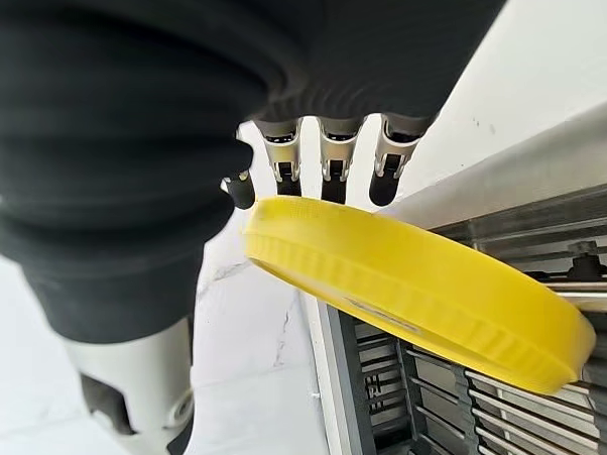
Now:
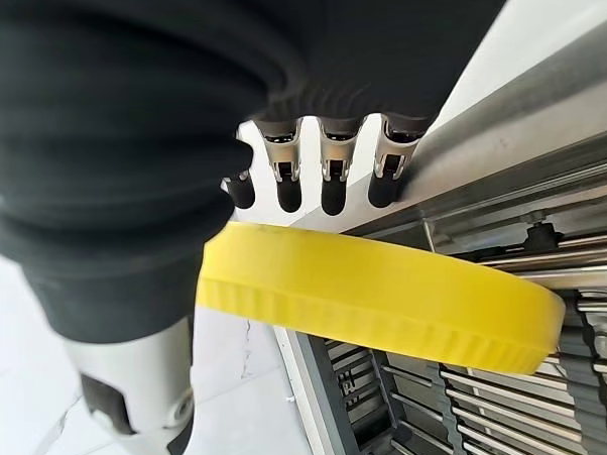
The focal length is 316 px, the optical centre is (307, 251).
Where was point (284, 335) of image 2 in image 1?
[319, 332]
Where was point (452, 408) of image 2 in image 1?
[475, 427]
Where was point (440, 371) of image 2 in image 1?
[468, 389]
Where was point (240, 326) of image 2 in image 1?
[279, 316]
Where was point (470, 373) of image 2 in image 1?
[500, 395]
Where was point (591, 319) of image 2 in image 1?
out of view
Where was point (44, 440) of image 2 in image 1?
hidden
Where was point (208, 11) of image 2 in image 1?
on the gripper
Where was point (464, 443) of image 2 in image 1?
out of view
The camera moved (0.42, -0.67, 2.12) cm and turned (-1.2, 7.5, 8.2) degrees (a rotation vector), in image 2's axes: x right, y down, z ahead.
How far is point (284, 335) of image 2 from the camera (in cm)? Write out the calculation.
Same point in image 1: (319, 332)
Lens distortion: small
Corrected for the turn = (319, 332) rotated by (1.2, -7.5, -8.2) degrees = (289, 326)
Shift in y = 326 - 335 = -9 px, too small to triangulate
Depth by eye ≈ 44.1 cm
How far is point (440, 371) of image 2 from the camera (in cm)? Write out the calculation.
Same point in image 1: (468, 389)
Lens distortion: small
Corrected for the turn = (468, 389) rotated by (1.2, -7.5, -8.2) degrees = (434, 354)
Shift in y = 354 - 371 = -17 px
Pixels from centre = 354 - 251 = 103 px
Depth = (focal length * move down - pixels from centre * move ahead) / shift = (316 * (-0.67) - 103 * 2.12) / (-17) = (-211.72 - 218.36) / (-17) = -430.08 / (-17) = 25.3 cm
